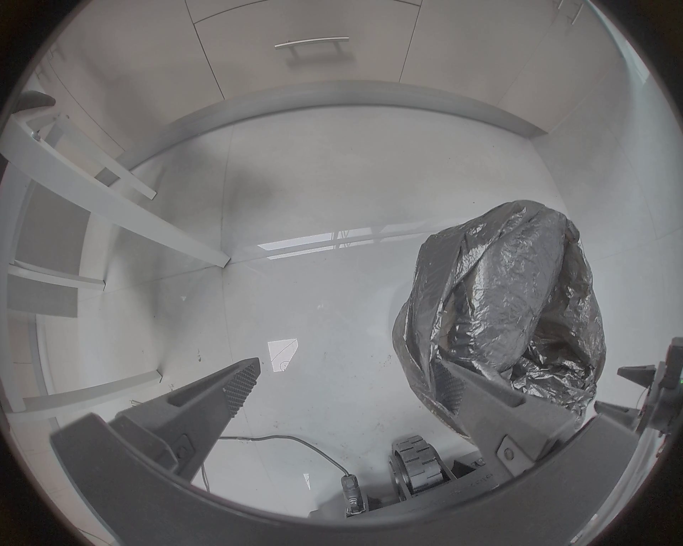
depth gap the spot at (231, 198) vs the spot at (269, 414):
0.082 meters
the spot at (478, 145) depth from viewpoint:
0.449 meters
further back: the spot at (179, 306) or the spot at (261, 164):
the spot at (261, 164)
